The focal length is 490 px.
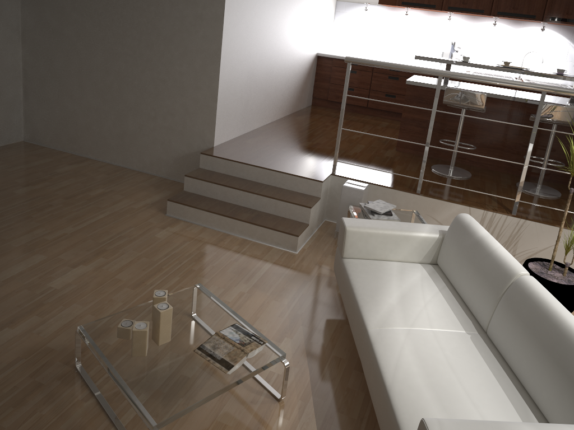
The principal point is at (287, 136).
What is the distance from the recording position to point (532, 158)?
4956 millimetres

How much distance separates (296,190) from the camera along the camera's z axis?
4.29 m

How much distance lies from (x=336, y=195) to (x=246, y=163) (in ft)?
2.81

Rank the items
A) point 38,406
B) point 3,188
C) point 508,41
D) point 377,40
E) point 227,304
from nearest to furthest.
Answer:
point 38,406 < point 227,304 < point 3,188 < point 508,41 < point 377,40

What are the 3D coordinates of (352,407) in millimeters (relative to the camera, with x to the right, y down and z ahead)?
(318, 1321, 2387)

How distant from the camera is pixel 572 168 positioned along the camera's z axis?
3157 mm

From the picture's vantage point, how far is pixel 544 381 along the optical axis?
196 centimetres

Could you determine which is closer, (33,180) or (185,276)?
(185,276)

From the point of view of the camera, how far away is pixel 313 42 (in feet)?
23.0

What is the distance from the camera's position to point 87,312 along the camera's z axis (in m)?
2.85

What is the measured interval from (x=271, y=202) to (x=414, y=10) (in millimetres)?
4479

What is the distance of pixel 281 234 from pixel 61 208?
1874mm

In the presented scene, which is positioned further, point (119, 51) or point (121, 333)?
point (119, 51)

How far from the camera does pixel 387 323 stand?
2418 mm

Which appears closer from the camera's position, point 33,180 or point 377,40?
point 33,180

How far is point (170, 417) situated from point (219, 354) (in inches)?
14.3

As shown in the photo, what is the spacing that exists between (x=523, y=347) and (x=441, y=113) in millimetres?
3335

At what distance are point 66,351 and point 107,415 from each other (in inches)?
19.9

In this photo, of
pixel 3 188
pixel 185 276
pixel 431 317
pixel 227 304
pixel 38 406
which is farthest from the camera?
pixel 3 188

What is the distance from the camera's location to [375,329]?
2379 millimetres

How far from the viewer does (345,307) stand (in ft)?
9.22

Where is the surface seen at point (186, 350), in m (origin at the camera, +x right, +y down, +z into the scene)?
(-0.47, 1.00, 2.28)

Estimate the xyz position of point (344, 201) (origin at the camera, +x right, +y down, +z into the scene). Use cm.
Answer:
(48, 54, 407)
